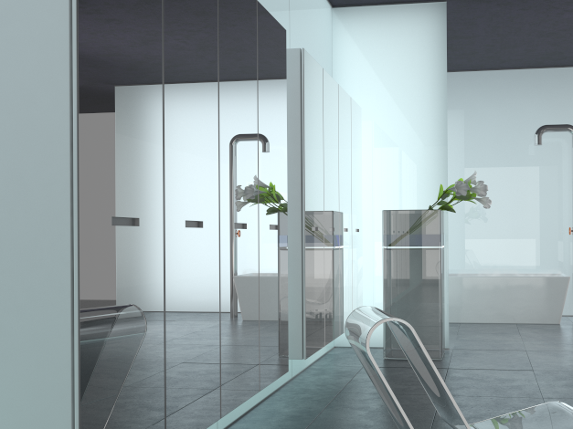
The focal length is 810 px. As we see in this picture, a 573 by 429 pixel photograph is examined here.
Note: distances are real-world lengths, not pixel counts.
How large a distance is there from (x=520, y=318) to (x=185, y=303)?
27.7ft

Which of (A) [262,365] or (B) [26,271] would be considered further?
(A) [262,365]

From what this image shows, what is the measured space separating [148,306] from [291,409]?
9.54ft

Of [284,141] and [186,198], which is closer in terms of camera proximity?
[186,198]

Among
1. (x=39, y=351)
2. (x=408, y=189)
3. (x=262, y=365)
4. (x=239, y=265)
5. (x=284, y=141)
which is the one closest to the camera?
(x=39, y=351)

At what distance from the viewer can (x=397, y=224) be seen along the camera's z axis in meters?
8.01

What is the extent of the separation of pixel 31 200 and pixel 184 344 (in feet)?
3.53

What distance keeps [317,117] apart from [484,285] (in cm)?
578

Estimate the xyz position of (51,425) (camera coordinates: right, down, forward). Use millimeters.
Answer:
(-737, 667, 2591)

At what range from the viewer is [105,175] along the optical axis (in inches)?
109

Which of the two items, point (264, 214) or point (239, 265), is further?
point (264, 214)

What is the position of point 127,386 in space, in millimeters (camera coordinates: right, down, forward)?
(-563, 612, 2906)

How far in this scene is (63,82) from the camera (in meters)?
2.61

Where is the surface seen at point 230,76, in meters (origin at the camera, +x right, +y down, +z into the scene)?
(-0.28, -0.70, 4.12)

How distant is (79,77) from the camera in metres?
2.61

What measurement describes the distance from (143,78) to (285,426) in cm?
290

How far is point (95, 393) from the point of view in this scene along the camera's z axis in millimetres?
2674

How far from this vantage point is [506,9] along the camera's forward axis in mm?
9077

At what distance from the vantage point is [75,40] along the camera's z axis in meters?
2.60

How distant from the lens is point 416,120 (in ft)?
28.8

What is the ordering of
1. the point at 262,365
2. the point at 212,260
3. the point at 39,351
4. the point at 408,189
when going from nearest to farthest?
the point at 39,351, the point at 212,260, the point at 262,365, the point at 408,189

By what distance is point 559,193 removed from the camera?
1204 centimetres

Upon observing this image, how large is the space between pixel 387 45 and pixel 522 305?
4.34 m
